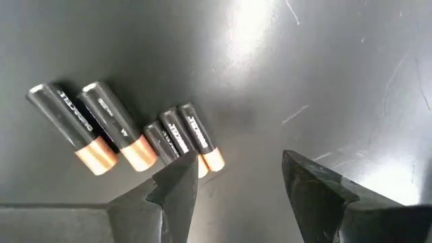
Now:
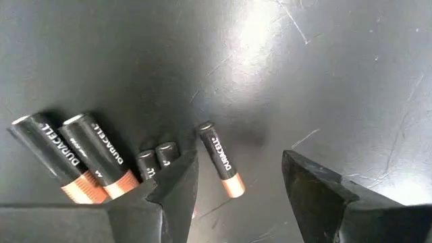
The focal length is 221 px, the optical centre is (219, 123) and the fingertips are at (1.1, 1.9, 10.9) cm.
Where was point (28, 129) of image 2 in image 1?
[45, 96]
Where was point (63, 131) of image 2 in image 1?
[83, 97]
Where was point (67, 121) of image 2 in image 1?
[84, 87]
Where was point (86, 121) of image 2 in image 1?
[102, 88]
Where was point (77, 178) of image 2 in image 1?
[89, 144]
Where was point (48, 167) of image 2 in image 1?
[63, 133]
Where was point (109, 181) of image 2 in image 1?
[123, 144]
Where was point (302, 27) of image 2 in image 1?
[294, 8]
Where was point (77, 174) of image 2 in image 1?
[90, 140]
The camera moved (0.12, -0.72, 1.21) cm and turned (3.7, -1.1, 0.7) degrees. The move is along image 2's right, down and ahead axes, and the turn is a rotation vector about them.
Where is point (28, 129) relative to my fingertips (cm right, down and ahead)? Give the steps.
In image 1: (45, 96)
Lens distortion: small
Without the rotation = (45, 96) rotated by (-3.7, 1.1, -0.7) degrees = (52, 113)
Shift in x = 52 − 28 = 24 px
Pixels from centre = 52 − 219 = -167 px
Depth = (focal length × move right − pixels from centre × move ahead) / shift = (221 × 0.12 − (-167) × 1.21) / 24 = (26.52 − (-202.07)) / 24 = 228.59 / 24 = 9.5 cm
Right of the camera = (x − centre x) × depth / focal length = (28 − 219) × 9.5 / 221 = -8.2 cm
Down from the camera = (y − centre y) × depth / focal length = (129 − 123) × 9.5 / 221 = 0.3 cm
From the fingertips = (right, down, depth) − fingertips = (-8.2, 0.3, 9.5) − (1.1, 1.9, 10.9) = (-9.3, -1.6, -1.4) cm
Between the fingers? no
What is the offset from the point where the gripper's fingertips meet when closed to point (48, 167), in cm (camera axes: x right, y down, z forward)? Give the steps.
In image 1: (63, 133)
Lens distortion: small
Without the rotation = (63, 133) rotated by (-3.7, 1.1, -0.7) degrees = (69, 149)
Shift in x = 69 − 48 = 21 px
Pixels from centre = 69 − 219 = -150 px
Depth = (focal length × move right − pixels from centre × move ahead) / shift = (221 × 0.12 − (-150) × 1.21) / 21 = (26.52 − (-181.5)) / 21 = 208.02 / 21 = 9.9 cm
Right of the camera = (x − centre x) × depth / focal length = (48 − 219) × 9.9 / 221 = -7.7 cm
Down from the camera = (y − centre y) × depth / focal length = (167 − 123) × 9.9 / 221 = 2.0 cm
From the fingertips = (right, down, depth) − fingertips = (-7.7, 2.0, 9.9) − (1.1, 1.9, 10.9) = (-8.8, 0.1, -1.0) cm
Between the fingers? no
